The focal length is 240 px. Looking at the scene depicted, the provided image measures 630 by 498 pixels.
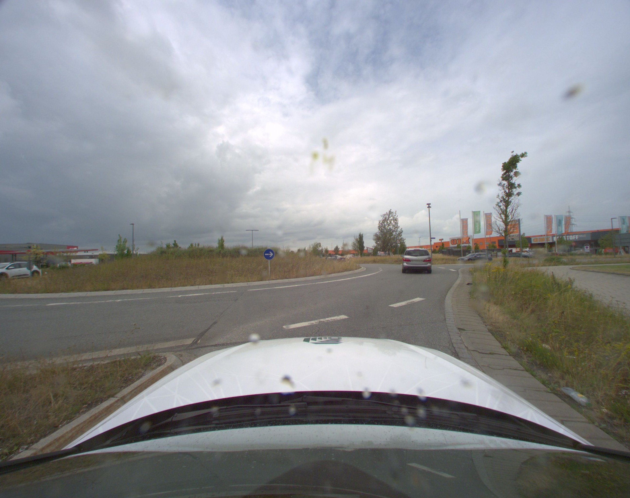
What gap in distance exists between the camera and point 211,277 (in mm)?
11557

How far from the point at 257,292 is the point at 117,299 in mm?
4618

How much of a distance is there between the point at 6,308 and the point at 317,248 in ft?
233

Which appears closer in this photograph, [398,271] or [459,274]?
[459,274]

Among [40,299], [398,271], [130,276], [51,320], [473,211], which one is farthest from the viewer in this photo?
[473,211]

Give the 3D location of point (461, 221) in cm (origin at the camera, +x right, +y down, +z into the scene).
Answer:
(2737, -500, 4529)

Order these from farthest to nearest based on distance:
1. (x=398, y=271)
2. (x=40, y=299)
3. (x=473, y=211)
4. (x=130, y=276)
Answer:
(x=473, y=211)
(x=398, y=271)
(x=130, y=276)
(x=40, y=299)

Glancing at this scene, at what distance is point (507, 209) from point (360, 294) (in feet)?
31.6

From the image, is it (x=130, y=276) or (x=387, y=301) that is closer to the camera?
(x=387, y=301)

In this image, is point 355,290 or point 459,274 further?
point 459,274

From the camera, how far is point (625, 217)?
58.8 metres

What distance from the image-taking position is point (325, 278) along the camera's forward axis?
1255 centimetres

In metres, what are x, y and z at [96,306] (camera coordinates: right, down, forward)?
(-6.47, 1.69, 6.85)

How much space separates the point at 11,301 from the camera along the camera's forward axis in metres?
8.20

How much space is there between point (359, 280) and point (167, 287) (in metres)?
8.46

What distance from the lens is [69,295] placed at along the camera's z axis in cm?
914

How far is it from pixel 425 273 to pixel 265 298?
35.9ft

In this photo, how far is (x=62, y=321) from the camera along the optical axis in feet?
17.9

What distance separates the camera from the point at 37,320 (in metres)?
5.68

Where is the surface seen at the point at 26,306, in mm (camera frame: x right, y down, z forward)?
(-8974, 1792, 7225)

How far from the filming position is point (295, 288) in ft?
30.0

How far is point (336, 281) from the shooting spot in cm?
1106

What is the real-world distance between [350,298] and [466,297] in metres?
3.40
